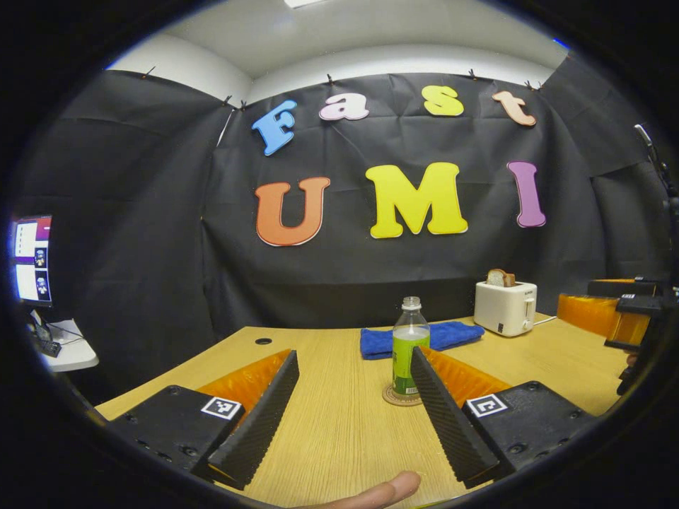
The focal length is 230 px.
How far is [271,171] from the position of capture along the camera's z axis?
827mm

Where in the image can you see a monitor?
(32, 257)

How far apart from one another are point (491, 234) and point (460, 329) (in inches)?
15.23

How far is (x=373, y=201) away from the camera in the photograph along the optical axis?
2.407 feet

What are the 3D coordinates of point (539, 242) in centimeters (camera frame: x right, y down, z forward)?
(73.5, -5.5, 59.4)

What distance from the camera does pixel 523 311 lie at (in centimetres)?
43.3

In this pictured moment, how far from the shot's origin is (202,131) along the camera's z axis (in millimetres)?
748

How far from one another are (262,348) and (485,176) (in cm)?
97.7

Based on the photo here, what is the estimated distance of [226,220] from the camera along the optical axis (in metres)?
0.788

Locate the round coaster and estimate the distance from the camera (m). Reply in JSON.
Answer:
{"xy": [395, 399], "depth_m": 0.286}

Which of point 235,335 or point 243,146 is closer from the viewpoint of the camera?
point 235,335

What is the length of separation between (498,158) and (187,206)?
3.998 feet

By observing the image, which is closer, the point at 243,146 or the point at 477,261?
the point at 477,261

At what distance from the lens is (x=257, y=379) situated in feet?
0.340

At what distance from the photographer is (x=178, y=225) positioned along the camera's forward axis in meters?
0.672

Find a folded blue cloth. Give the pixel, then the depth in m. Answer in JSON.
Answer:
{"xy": [448, 336], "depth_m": 0.498}

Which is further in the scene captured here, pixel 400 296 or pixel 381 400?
pixel 400 296

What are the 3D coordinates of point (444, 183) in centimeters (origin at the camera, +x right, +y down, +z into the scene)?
(35.8, -28.2, 68.6)

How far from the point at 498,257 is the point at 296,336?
73.5cm

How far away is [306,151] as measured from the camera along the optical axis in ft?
2.679

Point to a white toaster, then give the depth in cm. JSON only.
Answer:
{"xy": [505, 307], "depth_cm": 46.8}
